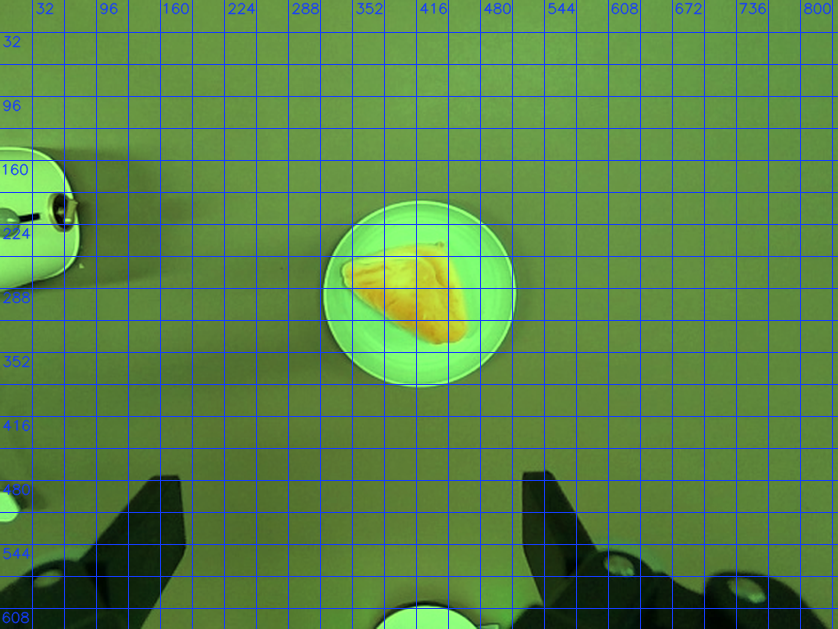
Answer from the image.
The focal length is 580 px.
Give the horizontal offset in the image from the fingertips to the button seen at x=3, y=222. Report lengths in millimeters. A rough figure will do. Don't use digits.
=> left: three hundred eleven millimetres
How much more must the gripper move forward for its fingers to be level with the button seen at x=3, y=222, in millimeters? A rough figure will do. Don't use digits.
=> three hundred twenty millimetres
